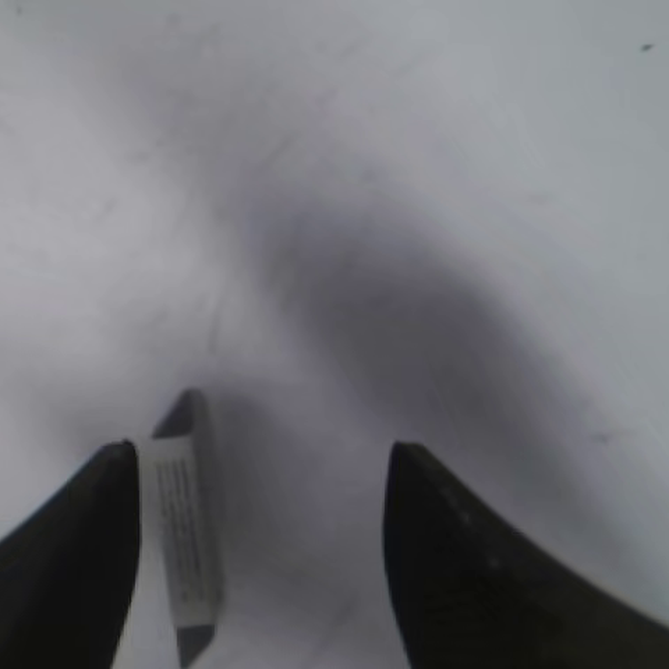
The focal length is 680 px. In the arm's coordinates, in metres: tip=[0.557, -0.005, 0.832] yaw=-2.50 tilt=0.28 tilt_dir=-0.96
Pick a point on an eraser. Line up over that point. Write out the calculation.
Eraser: pixel (184, 537)
Going straight down, the gripper lands at: (253, 405)
Gap right in the picture ≈ -0.017 m
Gap up in the picture ≈ -0.031 m
Picture right, in the arm's axes = (cos(yaw), sin(yaw)) = (cos(-2.50), sin(-2.50)) = (-0.801, -0.598)
Picture up, in the arm's axes = (-sin(yaw), cos(yaw)) = (0.598, -0.801)
Move = gap right × picture right + gap up × picture up = -0.017 × (-0.801, -0.598) + (-0.031) × (0.598, -0.801) = (-0.005, 0.035) m
New position = tip + move = (0.557, -0.005) + (-0.005, 0.035) = (0.552, 0.030) m
Length of the move = √((-0.005)² + 0.035²) = 0.035 m
Already lined up (within 0.02 m)? 0.035 ≥ 0.02, so no
